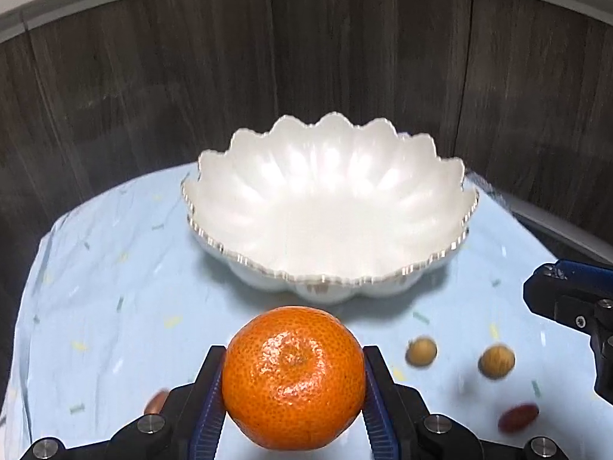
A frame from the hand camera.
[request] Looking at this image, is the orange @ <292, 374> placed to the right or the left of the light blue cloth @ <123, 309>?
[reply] right
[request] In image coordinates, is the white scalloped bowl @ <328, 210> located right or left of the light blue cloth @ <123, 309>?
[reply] right
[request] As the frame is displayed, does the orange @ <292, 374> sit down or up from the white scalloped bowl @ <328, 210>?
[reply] down
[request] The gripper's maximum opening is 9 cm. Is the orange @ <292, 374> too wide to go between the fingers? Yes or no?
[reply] no
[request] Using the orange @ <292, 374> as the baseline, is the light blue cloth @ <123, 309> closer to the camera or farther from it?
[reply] farther
